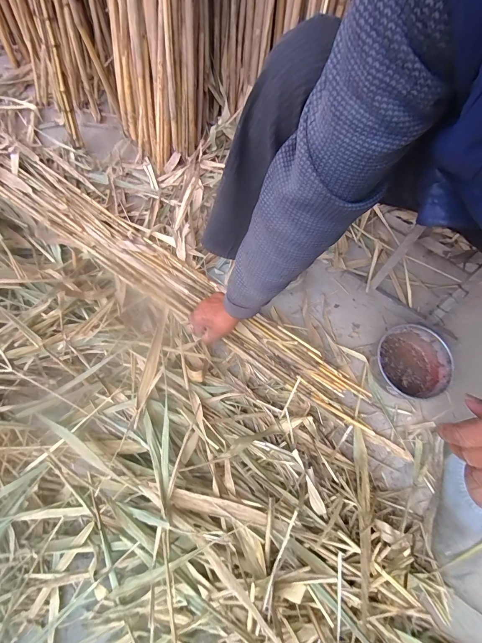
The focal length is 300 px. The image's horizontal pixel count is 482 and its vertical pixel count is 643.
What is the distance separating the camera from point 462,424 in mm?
272

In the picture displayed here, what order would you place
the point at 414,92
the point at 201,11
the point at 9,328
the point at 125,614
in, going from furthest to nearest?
the point at 201,11, the point at 9,328, the point at 125,614, the point at 414,92

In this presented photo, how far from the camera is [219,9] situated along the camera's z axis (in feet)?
2.41

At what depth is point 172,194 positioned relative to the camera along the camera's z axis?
78.3 cm

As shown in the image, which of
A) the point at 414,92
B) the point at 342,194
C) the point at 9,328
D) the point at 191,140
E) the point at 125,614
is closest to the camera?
the point at 414,92

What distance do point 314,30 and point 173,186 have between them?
0.58m

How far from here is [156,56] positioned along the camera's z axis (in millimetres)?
671

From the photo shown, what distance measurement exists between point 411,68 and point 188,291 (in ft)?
1.77

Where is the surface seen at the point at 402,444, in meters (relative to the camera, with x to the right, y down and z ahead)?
(0.347, 0.264, 0.641)

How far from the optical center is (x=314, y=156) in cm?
29.0

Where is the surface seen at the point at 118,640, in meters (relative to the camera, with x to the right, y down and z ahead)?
(-0.223, 0.580, 0.544)

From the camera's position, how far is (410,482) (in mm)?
615

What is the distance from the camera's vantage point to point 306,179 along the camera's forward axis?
0.30 m

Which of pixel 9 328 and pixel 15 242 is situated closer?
pixel 9 328

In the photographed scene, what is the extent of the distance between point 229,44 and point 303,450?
101.5cm

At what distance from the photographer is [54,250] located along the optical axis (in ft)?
2.23

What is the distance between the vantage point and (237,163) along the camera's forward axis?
0.41 meters

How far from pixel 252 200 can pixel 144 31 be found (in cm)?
53.2

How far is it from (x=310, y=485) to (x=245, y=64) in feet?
3.36

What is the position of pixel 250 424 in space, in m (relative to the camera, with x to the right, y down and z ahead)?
(0.020, 0.210, 0.611)

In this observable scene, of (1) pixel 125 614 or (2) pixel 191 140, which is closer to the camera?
(1) pixel 125 614

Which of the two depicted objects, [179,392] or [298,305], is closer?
[179,392]

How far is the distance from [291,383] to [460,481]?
0.35 m
